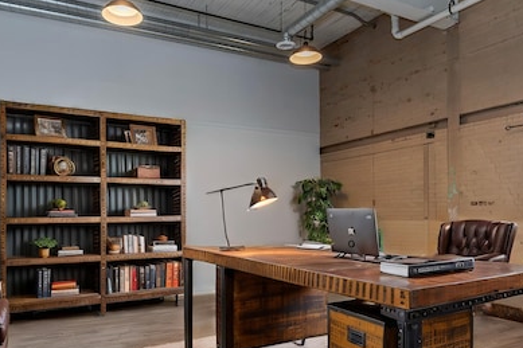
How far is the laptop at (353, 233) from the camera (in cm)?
237.1
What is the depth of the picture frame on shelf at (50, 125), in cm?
454.7
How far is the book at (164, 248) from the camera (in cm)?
500.8
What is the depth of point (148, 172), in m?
5.016
